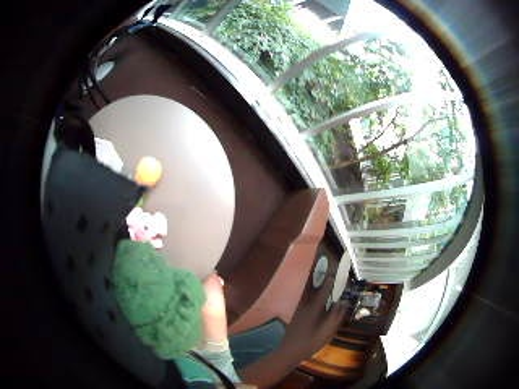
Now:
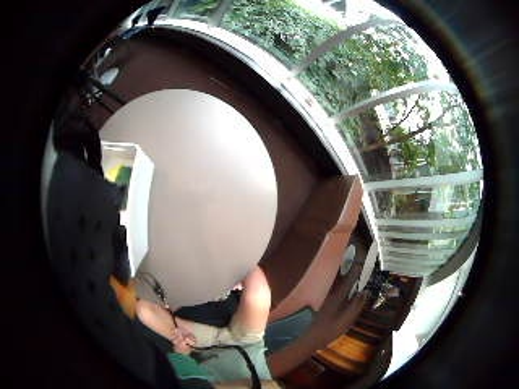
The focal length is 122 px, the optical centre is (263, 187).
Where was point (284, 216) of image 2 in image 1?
[250, 228]
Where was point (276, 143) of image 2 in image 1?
[246, 156]
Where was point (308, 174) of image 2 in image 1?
[276, 187]
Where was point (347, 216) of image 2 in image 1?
[313, 227]
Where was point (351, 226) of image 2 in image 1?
[317, 237]
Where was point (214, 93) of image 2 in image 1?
[192, 103]
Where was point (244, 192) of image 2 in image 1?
[200, 197]
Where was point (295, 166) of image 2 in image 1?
[264, 179]
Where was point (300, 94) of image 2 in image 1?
[274, 111]
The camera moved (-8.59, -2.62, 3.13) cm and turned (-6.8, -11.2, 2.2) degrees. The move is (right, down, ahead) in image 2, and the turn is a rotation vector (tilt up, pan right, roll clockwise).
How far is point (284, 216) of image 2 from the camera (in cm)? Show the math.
In image 1: (250, 228)
Lens distortion: small
Without the rotation = (250, 228) rotated by (6.8, 11.2, -2.2) degrees = (275, 212)
Shift in x = 275 − 284 = -9 px, too small to triangulate
Depth ≈ 115.0 cm
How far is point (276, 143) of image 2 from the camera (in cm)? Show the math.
In image 1: (246, 156)
Lens distortion: small
Without the rotation = (246, 156) rotated by (6.8, 11.2, -2.2) degrees = (268, 141)
Shift in x = 268 − 276 = -8 px, too small to triangulate
Depth ≈ 119.3 cm
